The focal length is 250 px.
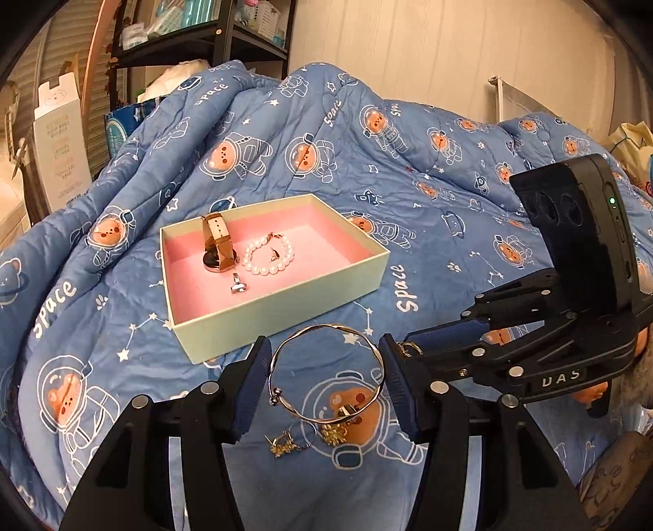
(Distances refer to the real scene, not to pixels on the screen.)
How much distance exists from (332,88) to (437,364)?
0.50 metres

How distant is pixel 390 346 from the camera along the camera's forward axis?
0.11m

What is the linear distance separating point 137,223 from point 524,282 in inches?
16.27

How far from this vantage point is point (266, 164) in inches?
14.46

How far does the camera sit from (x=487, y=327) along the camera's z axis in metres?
0.14

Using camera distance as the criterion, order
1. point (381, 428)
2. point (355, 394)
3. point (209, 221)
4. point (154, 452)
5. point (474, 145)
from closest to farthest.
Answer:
point (154, 452)
point (381, 428)
point (355, 394)
point (209, 221)
point (474, 145)

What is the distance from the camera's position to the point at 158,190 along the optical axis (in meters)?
0.27

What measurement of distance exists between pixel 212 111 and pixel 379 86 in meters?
1.16

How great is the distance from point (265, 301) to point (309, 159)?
0.32 metres

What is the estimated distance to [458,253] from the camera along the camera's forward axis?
1.142 ft

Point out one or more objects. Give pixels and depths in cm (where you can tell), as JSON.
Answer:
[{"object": "white carton", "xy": [62, 134]}, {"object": "dark shelf", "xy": [204, 41]}, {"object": "twisted metal bangle", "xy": [327, 326]}, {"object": "box", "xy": [286, 303], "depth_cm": 19.0}, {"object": "blue quilt", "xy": [407, 195], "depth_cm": 47.9}]

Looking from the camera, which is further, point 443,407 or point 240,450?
point 240,450

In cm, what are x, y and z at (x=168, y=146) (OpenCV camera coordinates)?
(-22.4, -18.4, 26.9)

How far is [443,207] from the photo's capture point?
44.3cm

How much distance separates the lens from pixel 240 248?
11.55 inches

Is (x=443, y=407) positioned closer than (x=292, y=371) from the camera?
Yes

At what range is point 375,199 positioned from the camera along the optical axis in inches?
17.71

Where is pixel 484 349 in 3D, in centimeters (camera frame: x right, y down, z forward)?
(8.3, 3.9, 10.8)
